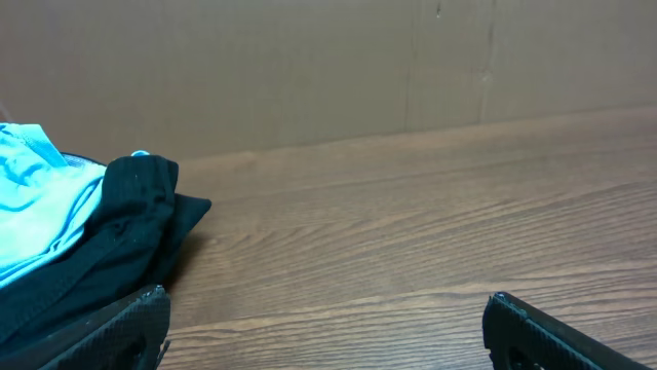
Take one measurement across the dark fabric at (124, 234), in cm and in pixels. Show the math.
Actual size ≈ 16.9 cm
Edge pixels: (32, 342), (177, 174)
Apparent size = √((177 - 32)² + (342 - 174)²) = 222 px
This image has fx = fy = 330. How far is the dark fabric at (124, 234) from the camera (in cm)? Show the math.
Depth = focal length · actual size / apparent size = 330 · 16.9 / 222 = 25.1 cm
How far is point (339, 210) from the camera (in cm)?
42.4
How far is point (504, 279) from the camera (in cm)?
31.0
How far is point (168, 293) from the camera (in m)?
0.324
